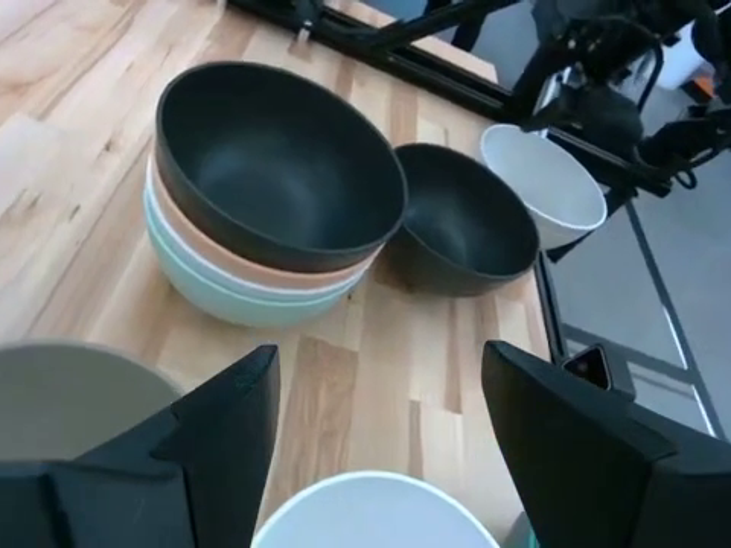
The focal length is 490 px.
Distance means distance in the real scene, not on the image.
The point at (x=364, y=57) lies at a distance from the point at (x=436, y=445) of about 51 centimetres.
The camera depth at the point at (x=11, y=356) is 20 centimetres.
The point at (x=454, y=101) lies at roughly 70 centimetres from the camera.
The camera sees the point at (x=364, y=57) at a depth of 66 centimetres.
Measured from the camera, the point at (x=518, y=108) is 70 centimetres away.
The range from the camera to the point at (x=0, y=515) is 3 centimetres.
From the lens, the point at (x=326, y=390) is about 34 centimetres away.
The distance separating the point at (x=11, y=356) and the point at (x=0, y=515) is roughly 21 centimetres.
